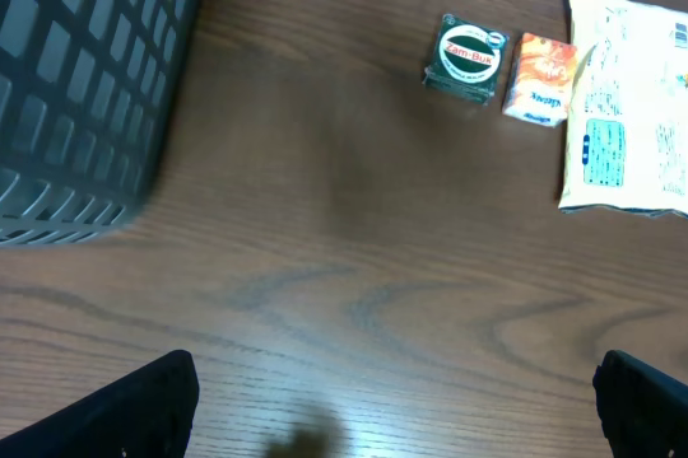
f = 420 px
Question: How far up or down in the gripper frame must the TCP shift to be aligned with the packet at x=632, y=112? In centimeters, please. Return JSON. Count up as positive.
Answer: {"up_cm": 0.6}

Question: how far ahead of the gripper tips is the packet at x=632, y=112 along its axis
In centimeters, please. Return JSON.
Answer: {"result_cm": 30.2}

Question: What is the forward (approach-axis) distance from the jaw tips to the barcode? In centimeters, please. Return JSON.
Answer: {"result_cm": 34.8}

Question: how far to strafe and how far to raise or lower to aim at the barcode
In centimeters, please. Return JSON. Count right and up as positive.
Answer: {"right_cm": 26.4, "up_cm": 6.9}

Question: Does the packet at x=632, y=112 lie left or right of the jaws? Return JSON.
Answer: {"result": "right"}

